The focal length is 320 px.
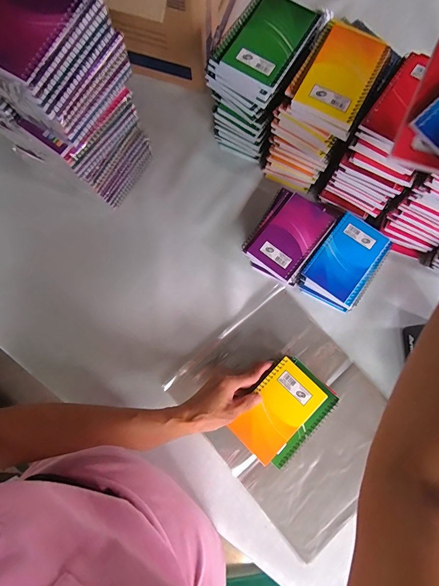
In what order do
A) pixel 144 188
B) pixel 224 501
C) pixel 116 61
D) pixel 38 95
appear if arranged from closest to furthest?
1. pixel 38 95
2. pixel 116 61
3. pixel 224 501
4. pixel 144 188

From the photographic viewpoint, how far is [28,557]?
0.195m

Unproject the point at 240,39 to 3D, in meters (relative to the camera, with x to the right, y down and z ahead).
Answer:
(0.029, -0.342, 0.426)

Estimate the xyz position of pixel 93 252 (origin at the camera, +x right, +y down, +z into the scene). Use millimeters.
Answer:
(-240, -77, 603)

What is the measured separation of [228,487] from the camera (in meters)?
0.478

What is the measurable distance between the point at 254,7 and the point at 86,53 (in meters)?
0.258

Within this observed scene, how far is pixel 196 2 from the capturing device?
0.466 metres

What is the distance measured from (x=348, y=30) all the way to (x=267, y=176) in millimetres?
229

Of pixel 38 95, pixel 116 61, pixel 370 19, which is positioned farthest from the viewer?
pixel 370 19

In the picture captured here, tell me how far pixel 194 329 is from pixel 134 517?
0.277 m

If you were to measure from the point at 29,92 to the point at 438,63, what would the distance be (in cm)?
39.9

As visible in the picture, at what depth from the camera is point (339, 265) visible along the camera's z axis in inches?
19.87

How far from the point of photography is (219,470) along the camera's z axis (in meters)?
0.484

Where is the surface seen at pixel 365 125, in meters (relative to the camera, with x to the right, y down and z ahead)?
(0.186, -0.212, 0.400)

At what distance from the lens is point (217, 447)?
0.482m

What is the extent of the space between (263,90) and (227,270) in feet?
0.876

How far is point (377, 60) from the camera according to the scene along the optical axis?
16.14 inches

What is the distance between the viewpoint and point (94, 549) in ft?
0.757

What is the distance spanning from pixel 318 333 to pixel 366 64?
1.256ft

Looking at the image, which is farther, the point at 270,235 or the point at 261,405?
the point at 270,235

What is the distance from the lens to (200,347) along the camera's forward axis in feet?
1.702

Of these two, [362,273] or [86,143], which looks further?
[362,273]

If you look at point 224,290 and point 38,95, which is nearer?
point 38,95
